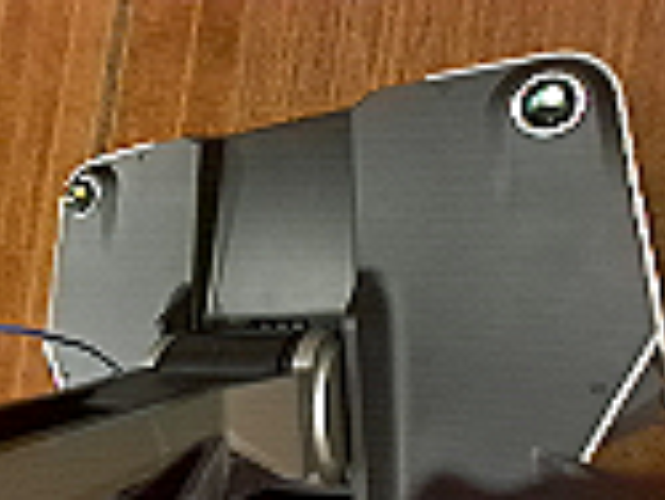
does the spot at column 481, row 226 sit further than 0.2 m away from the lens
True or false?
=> True.
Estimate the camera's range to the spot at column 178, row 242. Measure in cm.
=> Around 52.8 cm.
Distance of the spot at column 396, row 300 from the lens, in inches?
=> Around 16.5 in.
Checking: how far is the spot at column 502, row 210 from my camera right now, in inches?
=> Around 16.1 in.
